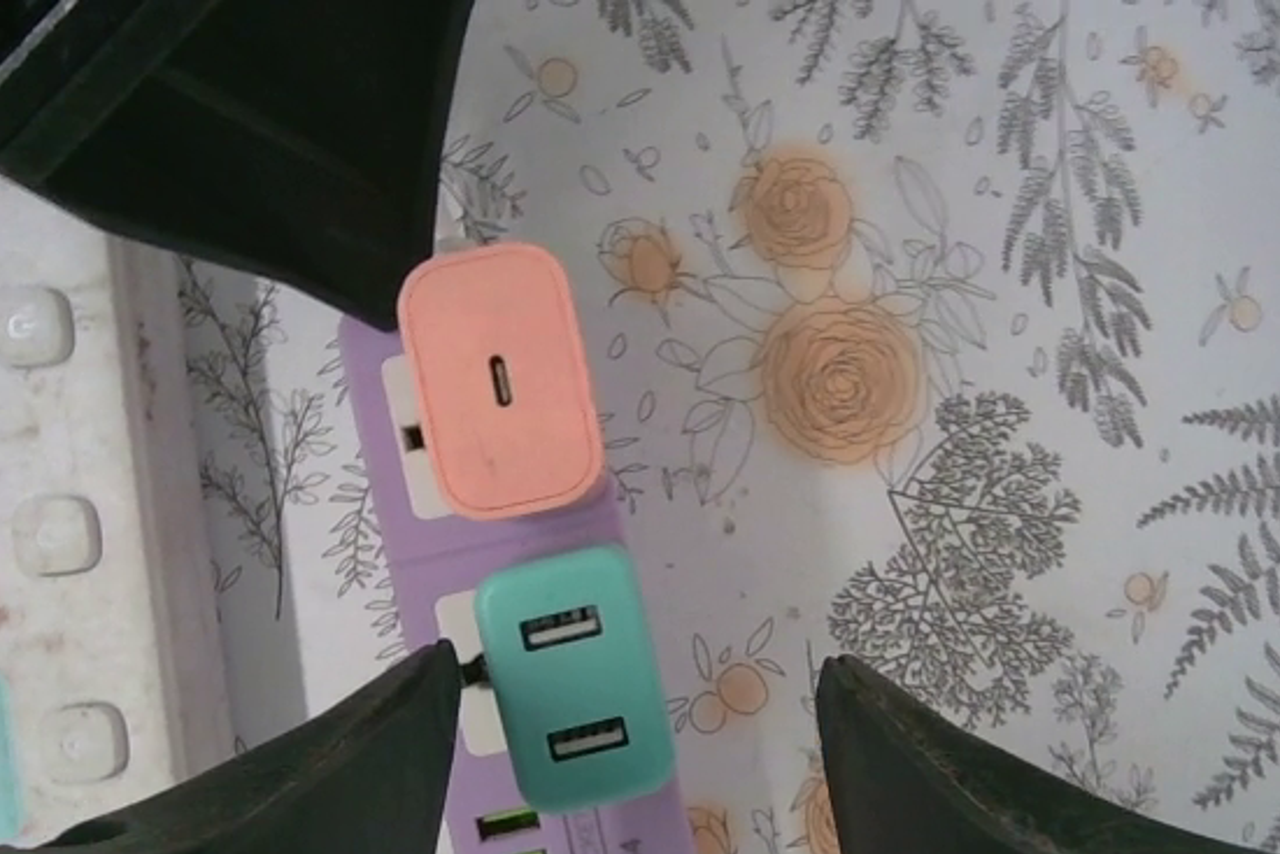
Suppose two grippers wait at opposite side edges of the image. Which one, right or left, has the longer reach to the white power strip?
right
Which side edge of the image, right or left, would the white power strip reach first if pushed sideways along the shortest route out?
left
